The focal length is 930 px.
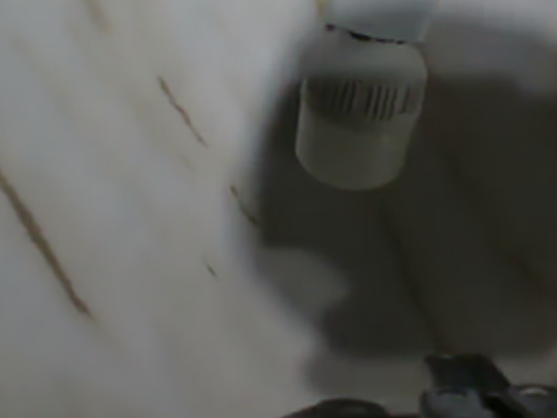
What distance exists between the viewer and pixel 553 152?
410 millimetres

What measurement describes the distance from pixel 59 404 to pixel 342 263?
162mm

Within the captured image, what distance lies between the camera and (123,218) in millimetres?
442

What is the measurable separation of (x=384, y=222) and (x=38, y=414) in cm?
20.2

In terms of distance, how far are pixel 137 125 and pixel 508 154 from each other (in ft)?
0.55

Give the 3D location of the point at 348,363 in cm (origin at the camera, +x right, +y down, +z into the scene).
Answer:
(3.4, 7.4, 45.3)

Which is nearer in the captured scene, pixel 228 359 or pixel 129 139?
pixel 129 139

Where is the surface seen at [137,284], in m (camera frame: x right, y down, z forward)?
(-0.067, 0.036, 0.452)

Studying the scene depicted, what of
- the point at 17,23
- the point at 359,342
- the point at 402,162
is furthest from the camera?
the point at 359,342

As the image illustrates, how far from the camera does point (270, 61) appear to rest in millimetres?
410

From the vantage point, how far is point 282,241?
0.44 m

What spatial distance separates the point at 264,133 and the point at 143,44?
0.218 feet

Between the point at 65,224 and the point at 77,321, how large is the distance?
0.05 m

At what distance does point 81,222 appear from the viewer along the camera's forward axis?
1.460 ft

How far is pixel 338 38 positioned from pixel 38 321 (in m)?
0.21

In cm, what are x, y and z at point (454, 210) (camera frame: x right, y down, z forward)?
(8.0, 0.0, 42.4)

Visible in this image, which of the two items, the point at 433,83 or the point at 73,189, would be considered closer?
the point at 433,83

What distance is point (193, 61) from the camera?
16.30 inches

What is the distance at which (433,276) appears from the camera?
0.43 meters

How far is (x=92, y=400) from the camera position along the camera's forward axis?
0.47 metres

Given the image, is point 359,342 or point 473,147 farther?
point 359,342

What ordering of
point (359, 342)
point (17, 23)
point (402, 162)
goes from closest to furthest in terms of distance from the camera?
point (402, 162), point (17, 23), point (359, 342)

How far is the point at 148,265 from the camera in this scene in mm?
448
